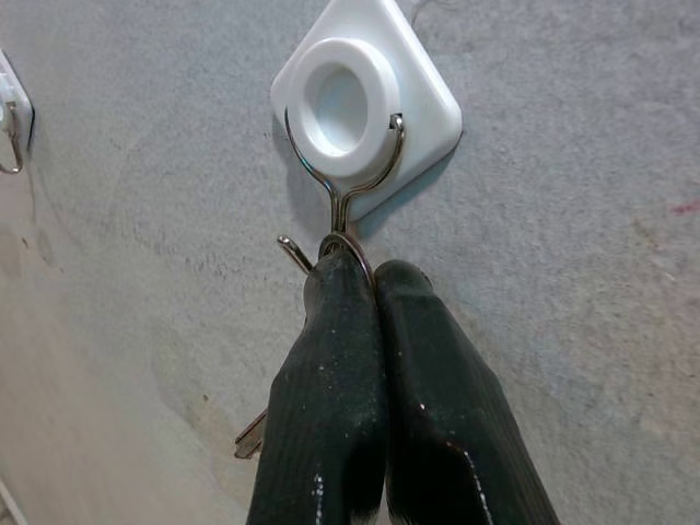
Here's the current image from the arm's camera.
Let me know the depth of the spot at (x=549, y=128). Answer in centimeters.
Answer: 7.9 centimeters or so.
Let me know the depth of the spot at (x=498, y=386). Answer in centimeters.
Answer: 7.0 centimeters or so.
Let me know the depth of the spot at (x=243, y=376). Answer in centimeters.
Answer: 16.9 centimeters or so.
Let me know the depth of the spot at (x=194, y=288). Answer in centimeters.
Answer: 17.5 centimeters or so.
